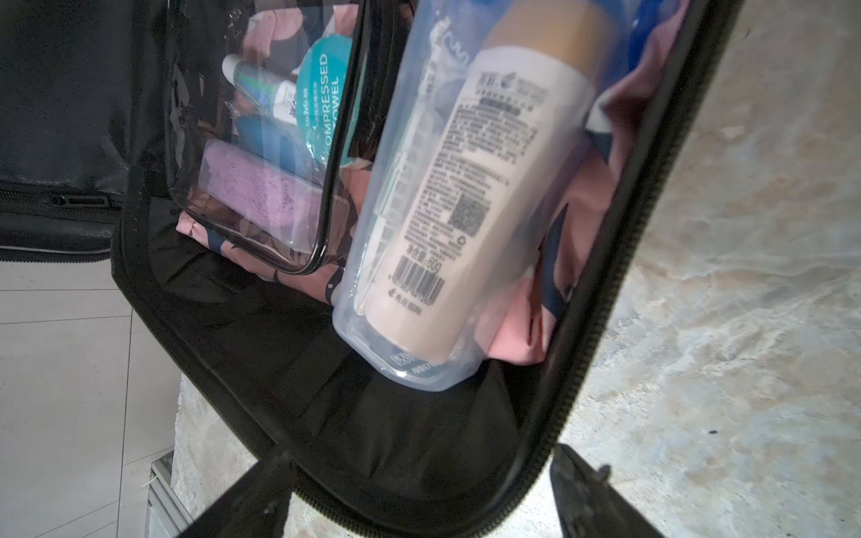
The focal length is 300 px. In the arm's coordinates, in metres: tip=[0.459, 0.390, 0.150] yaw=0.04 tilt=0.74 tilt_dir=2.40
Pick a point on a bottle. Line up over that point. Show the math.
Bottle: pixel (447, 209)
Going straight down, the gripper lands at: (512, 374)
Offset right in the image ≈ 0.005 m (measured parallel to the ground, though from here the point appears left of the landing spot)
Offset up in the image ≈ 0.077 m
Image right, in the arm's axes = (cos(yaw), sin(yaw)) = (cos(0.04), sin(0.04)) = (0.999, 0.040)
Image up, in the arm's axes = (-sin(yaw), cos(yaw)) = (-0.040, 0.999)
Move = offset right × image right + offset up × image up = 0.005 × (0.999, 0.040) + 0.077 × (-0.040, 0.999) = (0.002, 0.077) m
New position = tip + move = (0.459, 0.390) + (0.002, 0.077) = (0.461, 0.467) m
Length of the move = √(0.002² + 0.077²) = 0.077 m
Lined up to begin with (within 0.02 m)? 0.077 ≥ 0.02, so no
